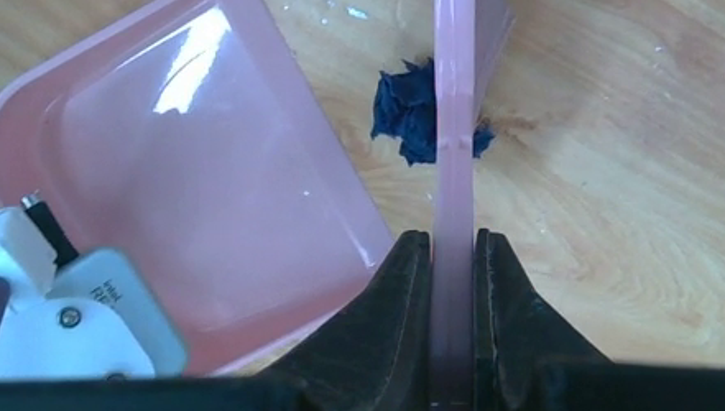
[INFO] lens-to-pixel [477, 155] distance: 10.8 in
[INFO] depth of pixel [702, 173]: 10.3 in
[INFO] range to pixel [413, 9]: 10.5 in
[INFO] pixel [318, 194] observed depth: 11.9 in
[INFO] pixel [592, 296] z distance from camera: 11.4 in
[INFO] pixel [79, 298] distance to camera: 7.3 in
